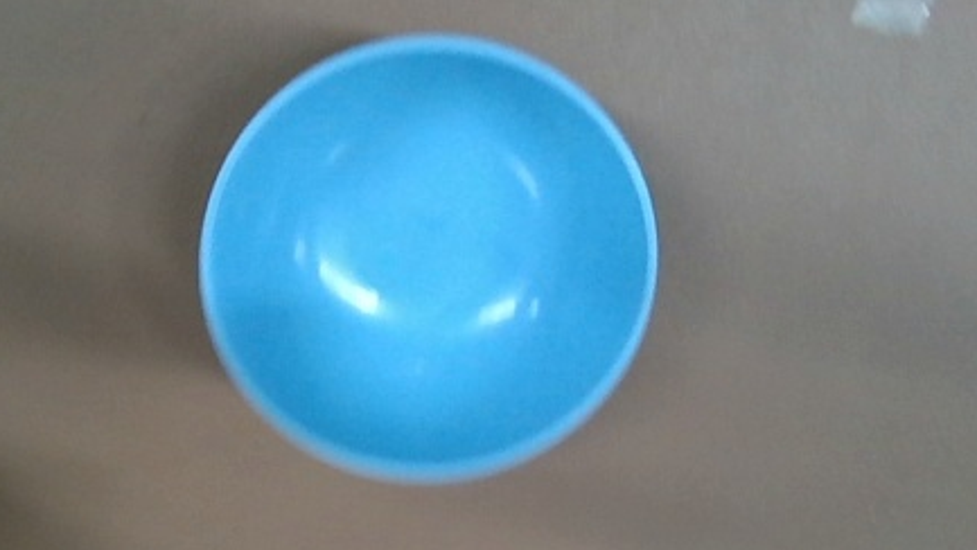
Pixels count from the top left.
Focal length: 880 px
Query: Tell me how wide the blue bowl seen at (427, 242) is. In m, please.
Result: 0.134 m
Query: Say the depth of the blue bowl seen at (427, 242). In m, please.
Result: 0.305 m
